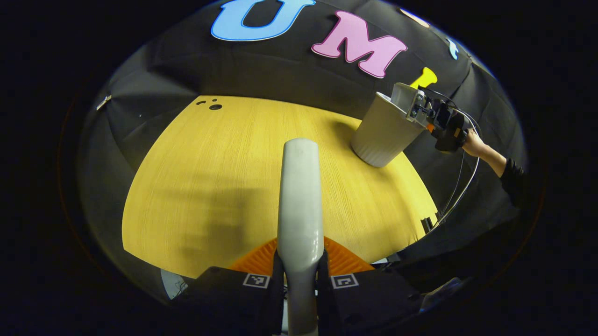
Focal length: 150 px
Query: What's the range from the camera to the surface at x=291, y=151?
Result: I'd say 0.15 m.
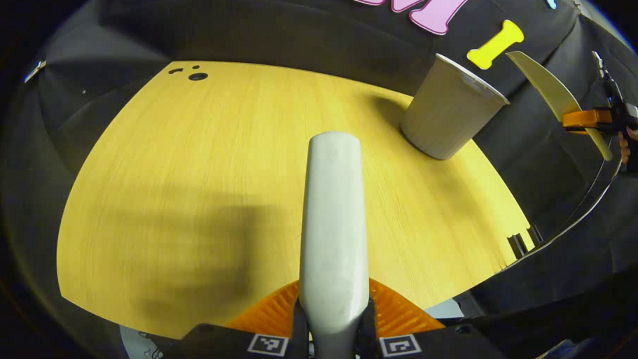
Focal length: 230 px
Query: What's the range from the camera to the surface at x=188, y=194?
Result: I'd say 0.25 m.
